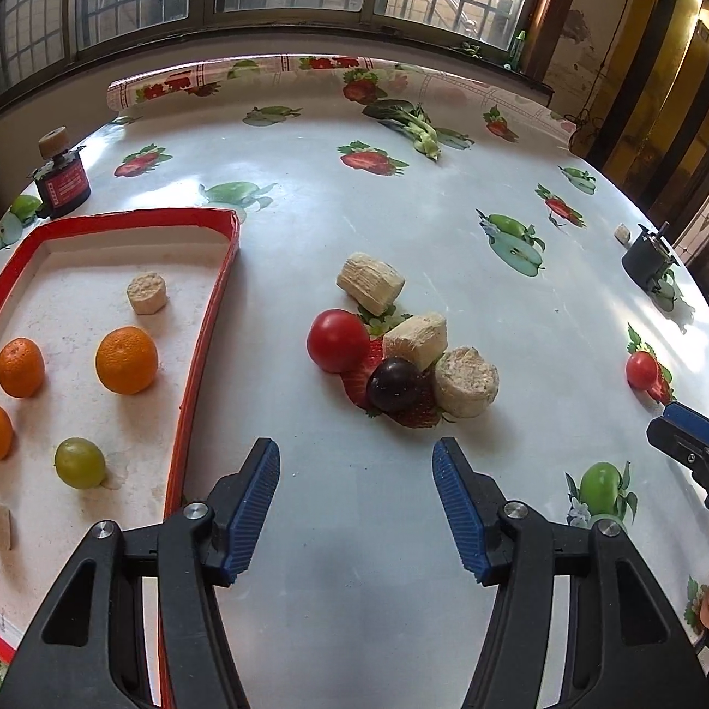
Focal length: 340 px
Judging by the image, how wide do you think the dark plum seen at <394, 384> is? About 1.1 in
Which one is closer to the lens, the green grape seen at <80, 463> or the red-rimmed tray seen at <208, 327>, in this image? The green grape
The red tomato seen at <337, 340> is how far from the camera? About 6.4 in
How far away from the viewer does the dark plum seen at <394, 384> sit? About 6.2 in
How far from the camera would you say the fruit-printed cloth seen at <426, 229> is? About 10.3 in
